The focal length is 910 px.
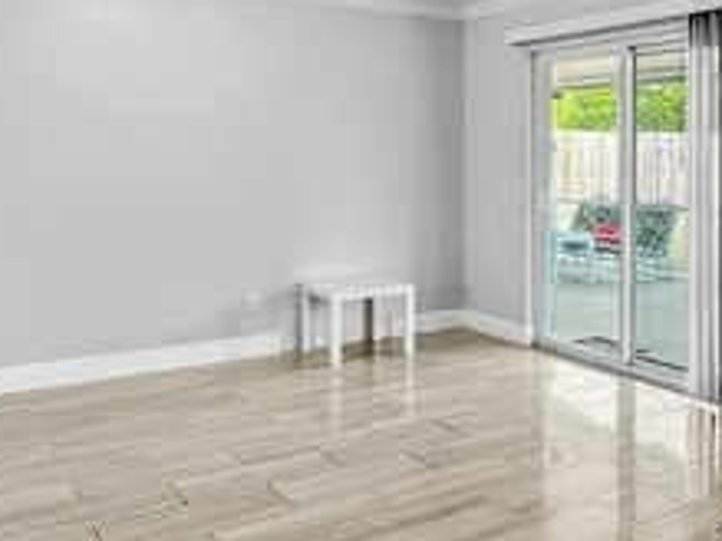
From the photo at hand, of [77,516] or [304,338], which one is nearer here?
[77,516]

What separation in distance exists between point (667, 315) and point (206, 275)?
9.77ft

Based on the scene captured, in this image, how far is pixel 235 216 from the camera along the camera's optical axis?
644cm

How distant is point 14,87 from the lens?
5806mm

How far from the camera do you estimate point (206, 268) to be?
640 cm

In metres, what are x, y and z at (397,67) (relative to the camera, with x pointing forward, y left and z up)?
(6.81, -0.29, 1.51)

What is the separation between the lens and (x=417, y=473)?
415 centimetres

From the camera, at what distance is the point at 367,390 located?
5540mm

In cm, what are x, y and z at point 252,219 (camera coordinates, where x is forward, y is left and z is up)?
(649, 65, 36)

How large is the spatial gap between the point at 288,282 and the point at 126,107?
152cm

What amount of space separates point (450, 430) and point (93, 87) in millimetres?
3045

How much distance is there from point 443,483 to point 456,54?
396 cm

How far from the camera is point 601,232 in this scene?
5.86 meters

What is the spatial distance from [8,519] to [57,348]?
2.11 m

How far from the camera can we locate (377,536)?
3571 millimetres

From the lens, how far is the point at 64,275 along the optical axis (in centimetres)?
605

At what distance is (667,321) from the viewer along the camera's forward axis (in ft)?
17.6

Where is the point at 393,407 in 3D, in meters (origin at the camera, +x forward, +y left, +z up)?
(5.16, -0.22, -0.72)

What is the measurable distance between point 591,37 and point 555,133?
864 millimetres

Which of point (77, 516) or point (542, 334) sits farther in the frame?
point (542, 334)
